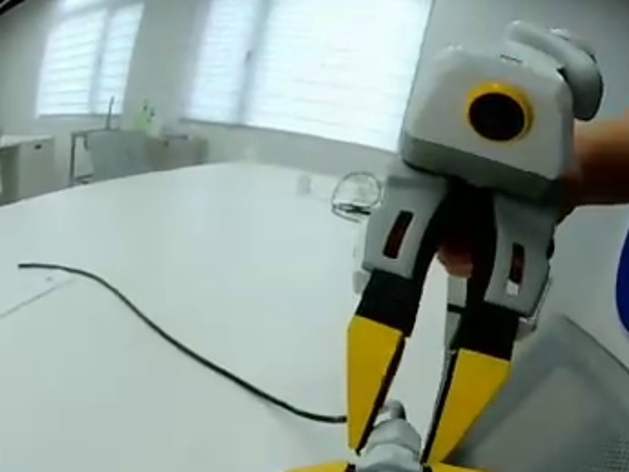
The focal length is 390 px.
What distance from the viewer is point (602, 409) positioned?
19.9cm

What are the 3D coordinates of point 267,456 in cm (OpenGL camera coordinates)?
(-4.8, -18.6, -29.2)

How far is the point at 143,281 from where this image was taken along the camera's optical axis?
1.898ft

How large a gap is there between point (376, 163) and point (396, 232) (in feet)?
7.946

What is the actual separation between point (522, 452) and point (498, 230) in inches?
8.92

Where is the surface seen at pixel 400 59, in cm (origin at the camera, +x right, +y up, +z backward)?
(51.0, 118.6, -232.3)

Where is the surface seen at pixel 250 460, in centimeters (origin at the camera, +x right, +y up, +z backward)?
(-6.2, -18.6, -28.5)

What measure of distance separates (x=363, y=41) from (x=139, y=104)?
2.041 meters

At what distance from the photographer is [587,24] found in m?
1.761

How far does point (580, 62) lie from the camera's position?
0.129 m

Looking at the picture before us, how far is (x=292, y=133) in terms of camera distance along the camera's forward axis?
8.793ft

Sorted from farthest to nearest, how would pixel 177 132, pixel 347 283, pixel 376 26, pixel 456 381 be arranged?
pixel 177 132 > pixel 376 26 > pixel 347 283 > pixel 456 381

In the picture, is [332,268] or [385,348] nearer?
[385,348]

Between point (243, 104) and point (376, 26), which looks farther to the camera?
point (243, 104)

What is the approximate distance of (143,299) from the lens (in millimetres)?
523

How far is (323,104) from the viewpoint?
2568mm

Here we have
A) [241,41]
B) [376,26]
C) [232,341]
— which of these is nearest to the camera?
[232,341]

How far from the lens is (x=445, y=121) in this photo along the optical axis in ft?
0.500

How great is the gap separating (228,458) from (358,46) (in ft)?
8.553

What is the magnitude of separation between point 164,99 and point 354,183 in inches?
81.85

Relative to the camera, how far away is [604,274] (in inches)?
75.36

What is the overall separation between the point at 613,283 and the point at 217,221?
7.423 feet

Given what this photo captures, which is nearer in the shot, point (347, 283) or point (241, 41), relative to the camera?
point (347, 283)
